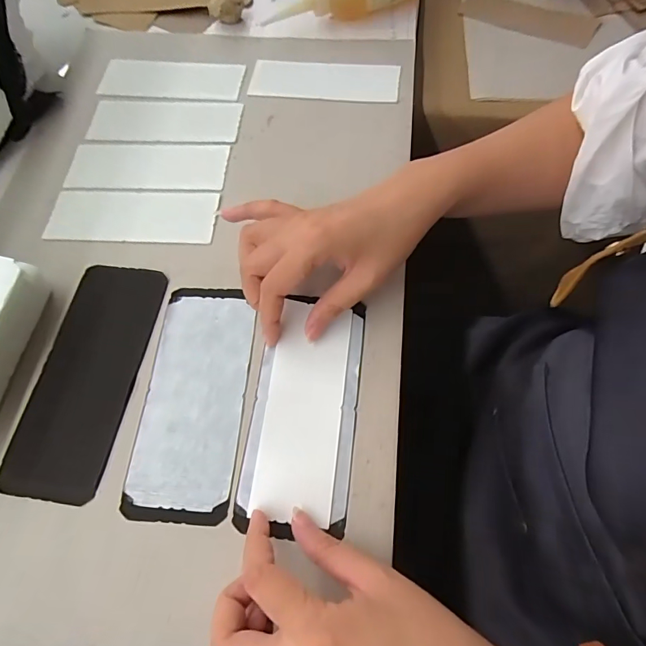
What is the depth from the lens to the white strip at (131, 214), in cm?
36.2
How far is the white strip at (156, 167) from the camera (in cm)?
38.7
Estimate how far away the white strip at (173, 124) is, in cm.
40.7
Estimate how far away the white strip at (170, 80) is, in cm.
43.0
